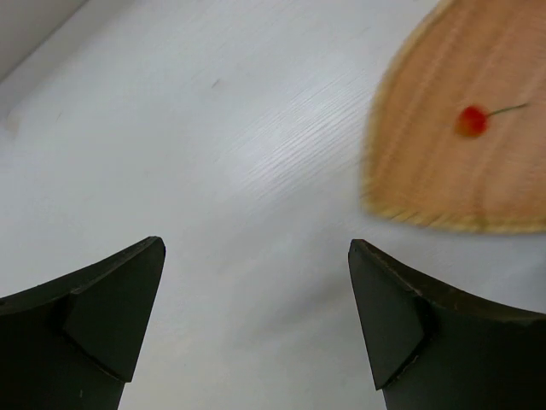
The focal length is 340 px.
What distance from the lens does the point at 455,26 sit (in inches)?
10.65

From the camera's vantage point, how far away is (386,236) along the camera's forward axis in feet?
1.03

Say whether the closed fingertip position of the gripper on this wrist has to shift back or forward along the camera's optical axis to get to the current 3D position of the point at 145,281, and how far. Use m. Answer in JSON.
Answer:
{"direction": "back", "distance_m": 0.020}

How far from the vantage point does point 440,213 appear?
0.28 m

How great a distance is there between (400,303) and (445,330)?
2.3 centimetres

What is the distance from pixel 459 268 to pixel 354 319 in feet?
0.35

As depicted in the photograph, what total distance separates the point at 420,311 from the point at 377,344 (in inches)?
1.50

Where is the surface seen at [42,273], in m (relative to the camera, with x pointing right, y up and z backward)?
(-0.270, -0.079, -0.398)

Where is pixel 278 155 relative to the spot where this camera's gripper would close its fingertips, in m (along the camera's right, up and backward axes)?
(0.017, 0.068, -0.180)

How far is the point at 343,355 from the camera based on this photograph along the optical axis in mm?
330

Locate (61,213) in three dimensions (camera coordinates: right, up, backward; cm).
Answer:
(-23.8, -0.7, -38.5)

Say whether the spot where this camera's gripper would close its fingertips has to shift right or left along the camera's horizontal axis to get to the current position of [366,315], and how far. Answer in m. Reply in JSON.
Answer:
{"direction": "right", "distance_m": 0.042}

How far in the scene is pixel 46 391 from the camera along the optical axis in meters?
0.07

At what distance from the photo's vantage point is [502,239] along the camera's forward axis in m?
0.29

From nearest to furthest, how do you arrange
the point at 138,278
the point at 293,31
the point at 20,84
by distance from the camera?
the point at 138,278, the point at 293,31, the point at 20,84

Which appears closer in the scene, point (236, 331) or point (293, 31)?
point (293, 31)

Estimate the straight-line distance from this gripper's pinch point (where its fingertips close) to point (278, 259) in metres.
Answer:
0.19

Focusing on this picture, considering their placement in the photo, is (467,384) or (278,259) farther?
(278,259)

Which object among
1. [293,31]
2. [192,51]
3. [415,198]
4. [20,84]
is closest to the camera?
[415,198]

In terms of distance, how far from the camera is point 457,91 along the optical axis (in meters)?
0.29

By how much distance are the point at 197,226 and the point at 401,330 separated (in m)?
0.28

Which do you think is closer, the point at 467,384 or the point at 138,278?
the point at 467,384

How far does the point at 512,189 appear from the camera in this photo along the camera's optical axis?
274 mm

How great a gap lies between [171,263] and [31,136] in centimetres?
22.6

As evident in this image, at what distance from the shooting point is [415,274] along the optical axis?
0.10 meters

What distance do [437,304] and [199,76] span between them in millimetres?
325

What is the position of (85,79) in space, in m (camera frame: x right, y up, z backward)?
(-0.199, 0.142, -0.366)
